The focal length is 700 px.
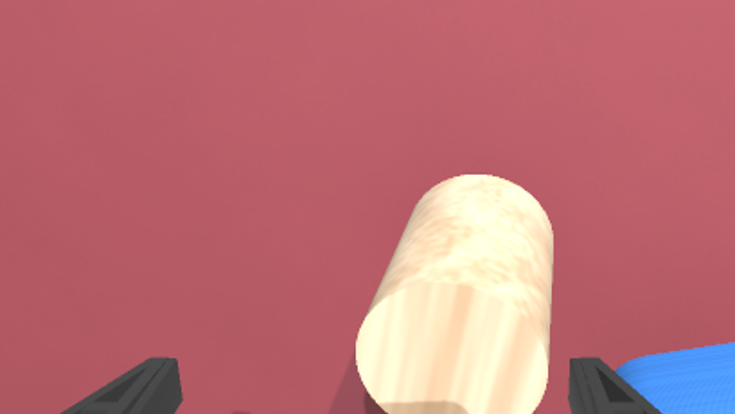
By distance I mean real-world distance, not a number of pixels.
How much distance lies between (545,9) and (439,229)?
0.050 m

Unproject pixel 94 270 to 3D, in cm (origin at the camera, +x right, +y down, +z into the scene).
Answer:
(-7.3, 1.7, 20.1)

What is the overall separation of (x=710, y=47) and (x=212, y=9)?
0.348 ft

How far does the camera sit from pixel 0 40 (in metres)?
0.176

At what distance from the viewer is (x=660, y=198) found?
15.0 centimetres

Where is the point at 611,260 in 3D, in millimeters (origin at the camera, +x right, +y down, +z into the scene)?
(57, 12, 160)

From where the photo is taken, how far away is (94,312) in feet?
0.683

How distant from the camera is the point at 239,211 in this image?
0.180 metres

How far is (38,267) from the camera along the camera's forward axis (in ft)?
0.675

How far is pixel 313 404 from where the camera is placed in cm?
20.3

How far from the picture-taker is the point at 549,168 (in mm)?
154

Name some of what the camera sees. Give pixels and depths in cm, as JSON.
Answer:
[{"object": "cylinder", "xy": [462, 312], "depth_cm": 12.1}]

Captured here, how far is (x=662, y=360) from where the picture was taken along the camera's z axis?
165 mm
